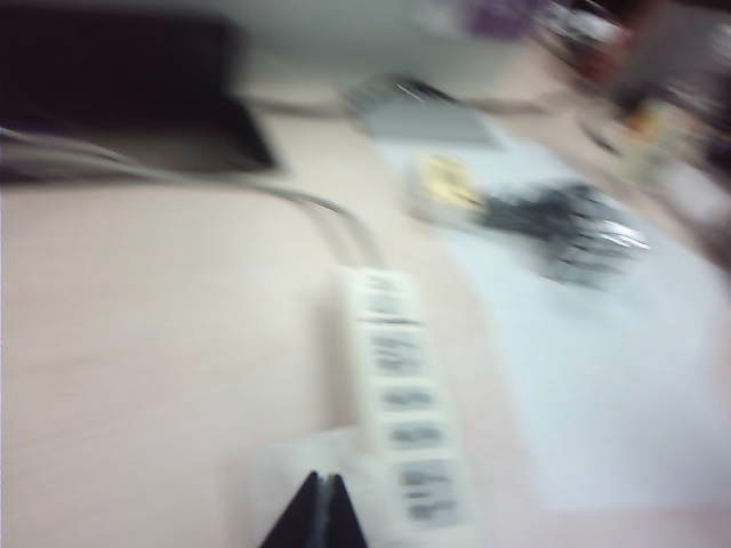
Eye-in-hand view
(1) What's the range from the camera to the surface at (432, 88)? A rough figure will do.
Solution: ~0.67 m
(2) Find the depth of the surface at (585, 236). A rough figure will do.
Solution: ~0.45 m
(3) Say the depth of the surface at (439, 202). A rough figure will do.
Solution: ~0.48 m
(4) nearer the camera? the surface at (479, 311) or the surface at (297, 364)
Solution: The surface at (297, 364)
